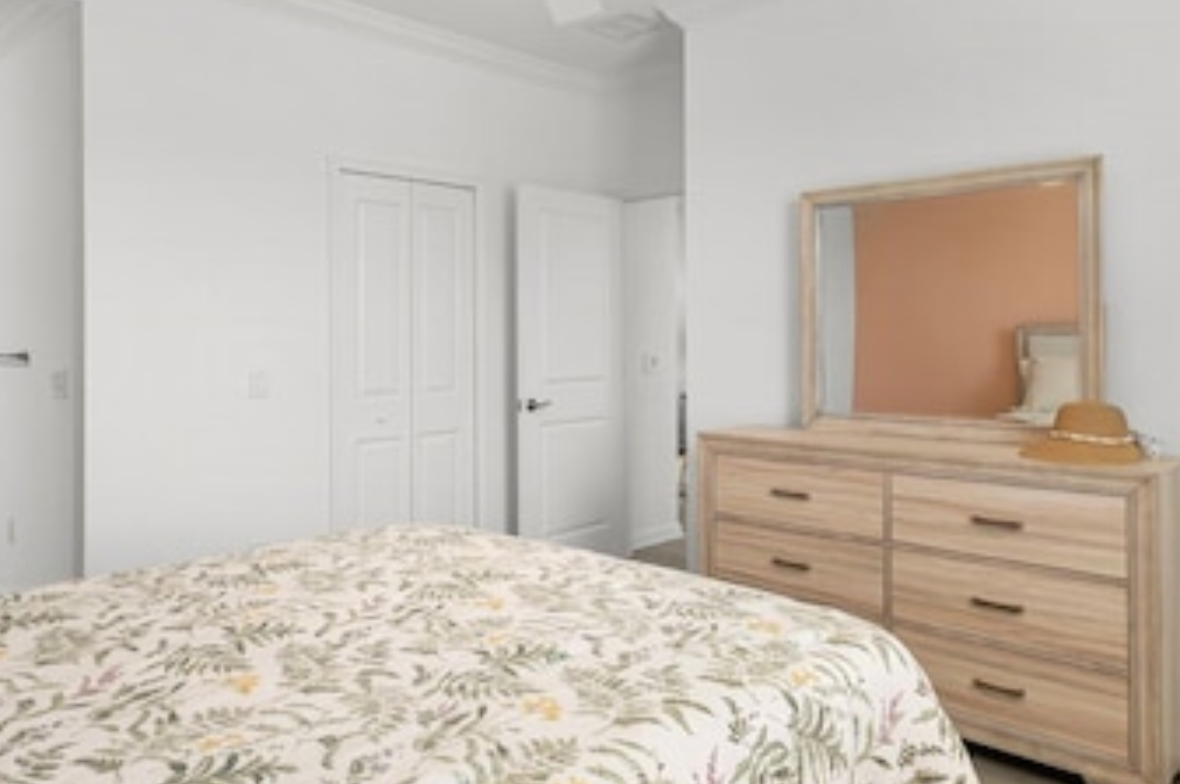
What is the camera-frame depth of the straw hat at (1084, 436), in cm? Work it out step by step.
Opposite edges: (1021, 448), (1146, 448)
Physical size parallel to the image plane: about 34.7 cm
Apparent size = 1146 - 1021 = 125 px
Focal length: about 940 px
Distance from the camera = focal length * physical size / apparent size = 940 * 34.7 / 125 = 260.9 cm
